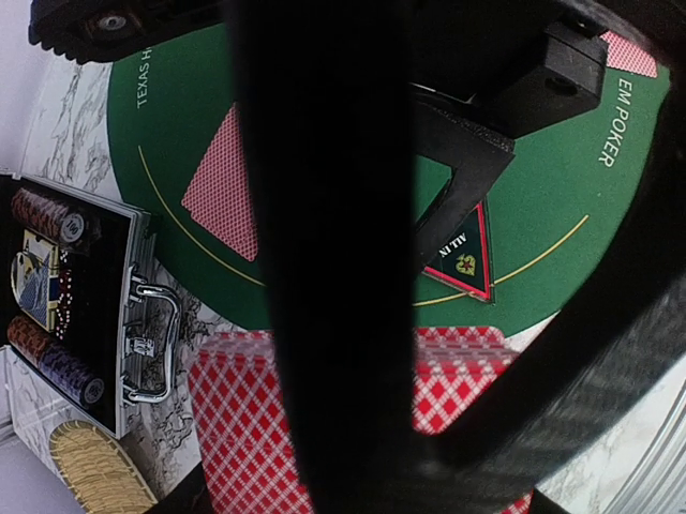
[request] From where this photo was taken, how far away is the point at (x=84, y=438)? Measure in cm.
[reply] 29 cm.
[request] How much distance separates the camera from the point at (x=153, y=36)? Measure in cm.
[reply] 8 cm.
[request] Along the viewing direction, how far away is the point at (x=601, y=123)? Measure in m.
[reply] 0.19 m.
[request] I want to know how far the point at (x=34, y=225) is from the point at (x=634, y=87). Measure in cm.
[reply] 50 cm.
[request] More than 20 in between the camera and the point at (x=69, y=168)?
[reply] No.
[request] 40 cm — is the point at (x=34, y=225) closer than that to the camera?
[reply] Yes.
